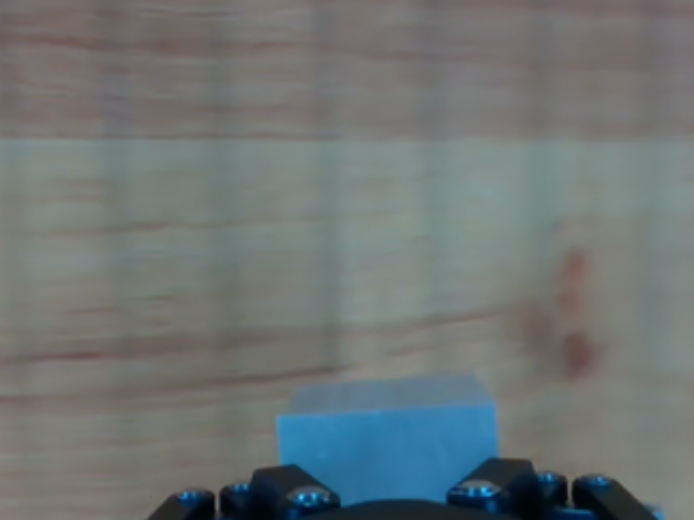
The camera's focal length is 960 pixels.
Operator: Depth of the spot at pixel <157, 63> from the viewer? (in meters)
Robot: The depth is 0.366 m.
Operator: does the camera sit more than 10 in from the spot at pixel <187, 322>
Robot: yes
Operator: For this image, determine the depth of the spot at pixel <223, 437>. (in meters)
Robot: Roughly 0.382 m.
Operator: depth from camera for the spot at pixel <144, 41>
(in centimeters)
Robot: The depth is 36.5 cm.
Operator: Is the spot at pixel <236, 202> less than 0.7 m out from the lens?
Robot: yes
